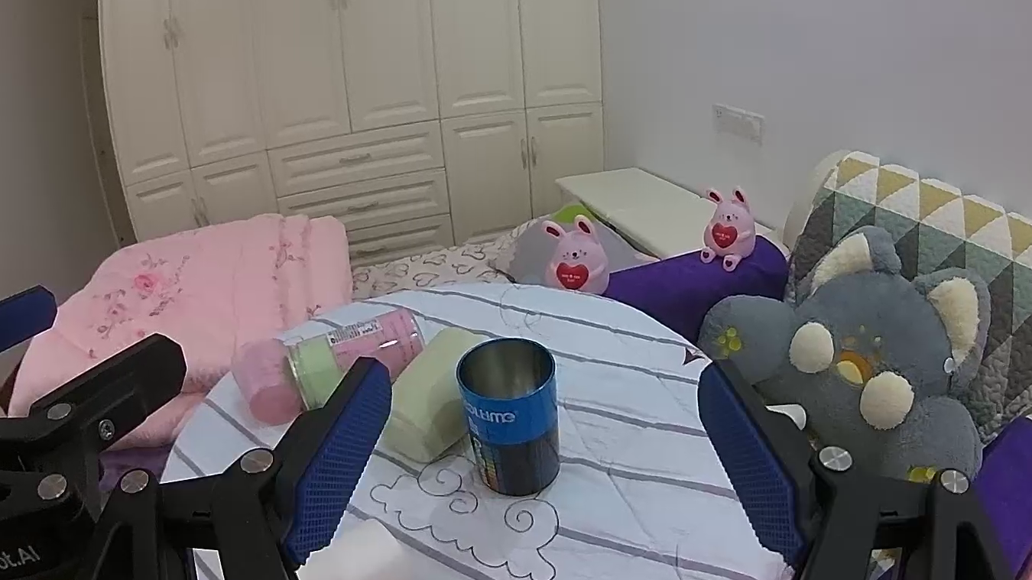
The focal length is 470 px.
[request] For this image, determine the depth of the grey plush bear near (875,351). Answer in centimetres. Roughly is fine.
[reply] 61cm
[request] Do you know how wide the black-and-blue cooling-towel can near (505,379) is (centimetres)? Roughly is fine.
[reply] 6cm
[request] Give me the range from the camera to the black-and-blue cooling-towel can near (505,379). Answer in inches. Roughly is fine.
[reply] 13in
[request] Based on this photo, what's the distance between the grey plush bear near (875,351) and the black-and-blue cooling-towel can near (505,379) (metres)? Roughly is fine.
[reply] 0.64m
